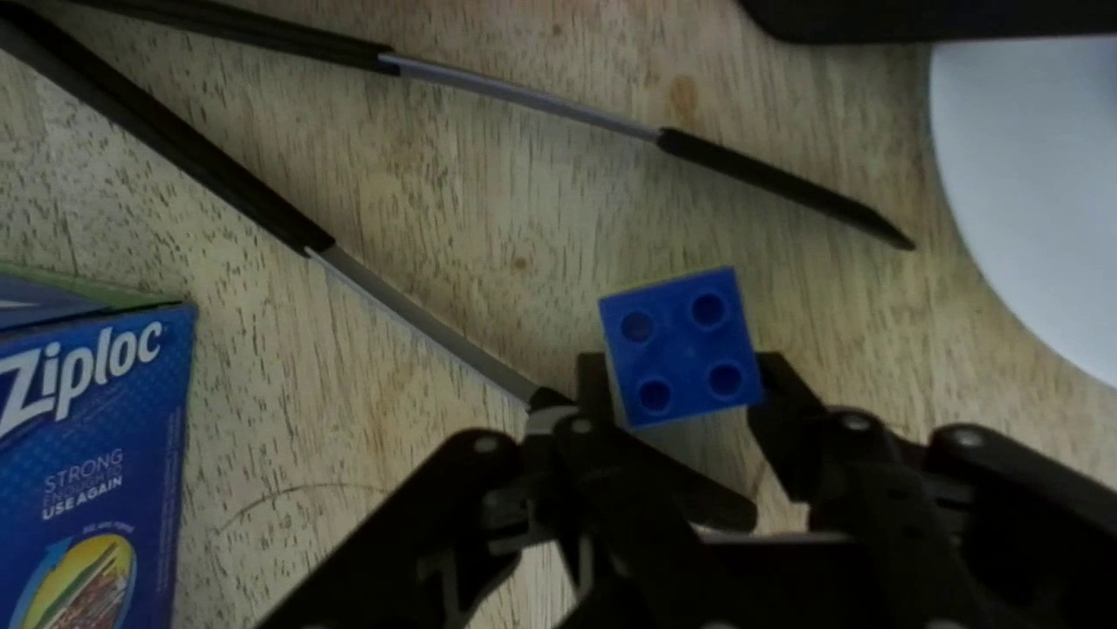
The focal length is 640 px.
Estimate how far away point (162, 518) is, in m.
0.204
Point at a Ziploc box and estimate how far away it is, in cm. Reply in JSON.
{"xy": [97, 473], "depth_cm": 17.3}
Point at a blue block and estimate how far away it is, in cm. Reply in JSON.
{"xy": [686, 346], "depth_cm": 14.7}
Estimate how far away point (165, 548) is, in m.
0.209
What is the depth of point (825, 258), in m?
0.177
